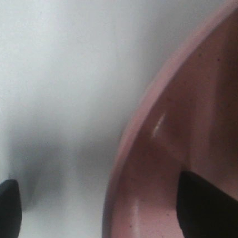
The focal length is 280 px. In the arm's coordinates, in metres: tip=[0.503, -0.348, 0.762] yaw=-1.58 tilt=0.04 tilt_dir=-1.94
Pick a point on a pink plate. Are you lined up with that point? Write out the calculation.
Pink plate: at (167, 167)
Where the gripper would land: (105, 206)
Error right in the image ≈ 0.027 m
Error up in the image ≈ 0.018 m
Image right, in the arm's axes = (cos(yaw), sin(yaw)) = (cos(-1.58), sin(-1.58)) = (-0.009, -1.000)
Image up, in the arm's axes = (-sin(yaw), cos(yaw)) = (1.000, -0.009)
Move = error right × image right + error up × image up = 0.027 × (-0.009, -1.000) + 0.018 × (1.000, -0.009) = (0.018, -0.027) m
Target = tip + move = (0.503, -0.348) + (0.018, -0.027) = (0.521, -0.375) m
Length of the move = √(0.018² + (-0.027)²) = 0.032 m
Lined up (within 0.02 m)? 0.032 ≥ 0.02, so no
